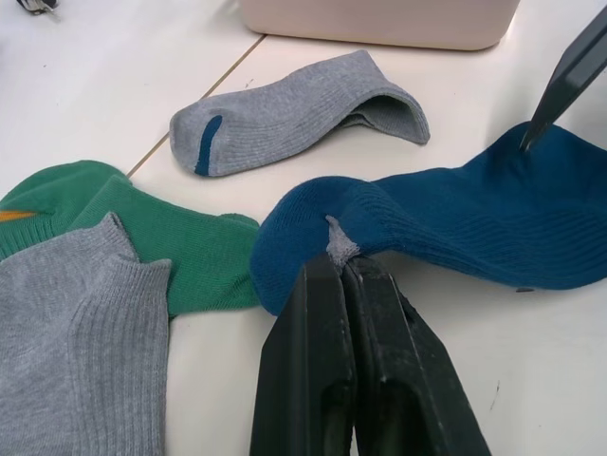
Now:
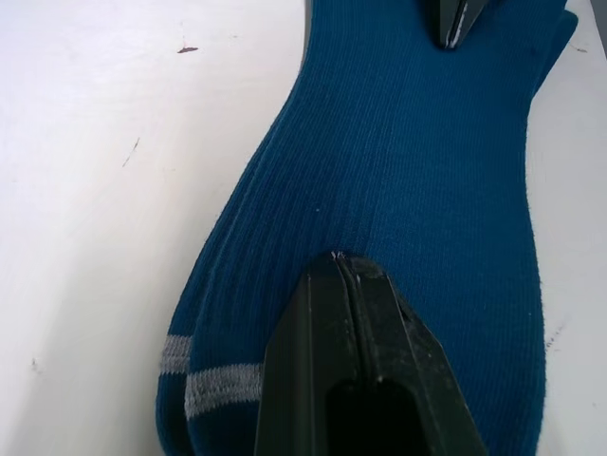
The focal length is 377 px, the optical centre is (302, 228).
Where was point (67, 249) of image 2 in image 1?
out of view
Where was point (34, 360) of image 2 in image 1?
out of view
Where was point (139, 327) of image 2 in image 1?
out of view
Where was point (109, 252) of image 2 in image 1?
out of view
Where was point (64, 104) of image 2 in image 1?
hidden
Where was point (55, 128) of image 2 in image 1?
hidden
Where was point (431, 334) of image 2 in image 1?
on the gripper
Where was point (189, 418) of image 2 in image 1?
on the gripper
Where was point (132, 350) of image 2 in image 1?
out of view
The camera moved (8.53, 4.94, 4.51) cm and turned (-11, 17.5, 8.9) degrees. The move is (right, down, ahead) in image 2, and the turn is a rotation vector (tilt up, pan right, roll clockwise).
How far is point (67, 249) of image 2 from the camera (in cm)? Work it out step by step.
Same point in image 1: out of view, so can't triangulate
Estimated depth: about 9.9 cm
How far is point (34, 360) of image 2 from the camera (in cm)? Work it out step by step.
Same point in image 1: out of view, so can't triangulate
Estimated depth: about 8.8 cm
